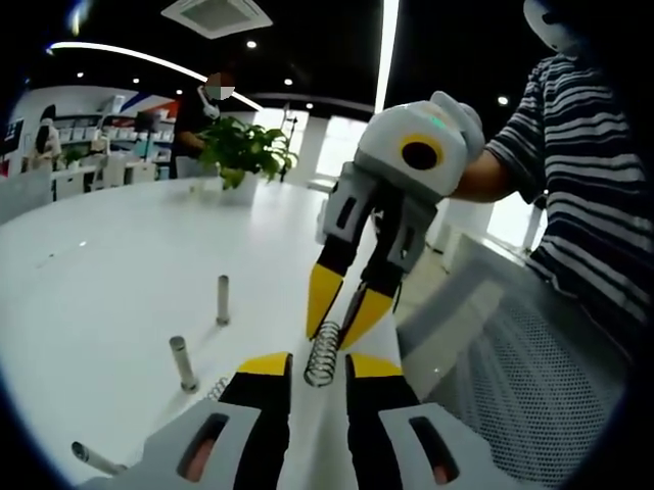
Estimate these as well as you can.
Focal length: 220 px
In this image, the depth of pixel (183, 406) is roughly 0.11 m.
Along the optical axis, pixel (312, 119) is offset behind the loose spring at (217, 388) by 4.17 m.
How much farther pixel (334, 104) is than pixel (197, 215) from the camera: 3.27 m.
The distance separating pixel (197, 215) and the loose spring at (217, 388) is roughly 0.52 m.
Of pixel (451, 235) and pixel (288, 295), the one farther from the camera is pixel (451, 235).
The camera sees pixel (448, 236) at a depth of 3.92 m.
